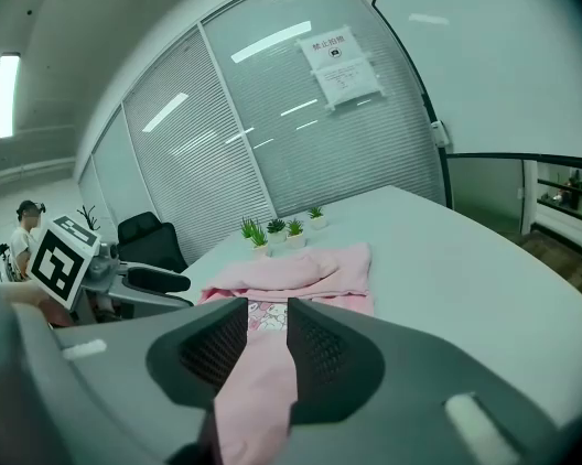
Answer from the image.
Q: In terms of depth, which comes first from the camera: the point at x=286, y=245 or the shirt located at x=302, y=272? Tell me briefly.
A: Going with the shirt located at x=302, y=272.
Q: distance from camera to the point at x=214, y=84? Tell me briefly.
A: Roughly 786 mm from the viewpoint.
Q: Can you tell how far the point at x=325, y=293 is from the camera? Tell me briefly.
A: Roughly 285 mm from the viewpoint.
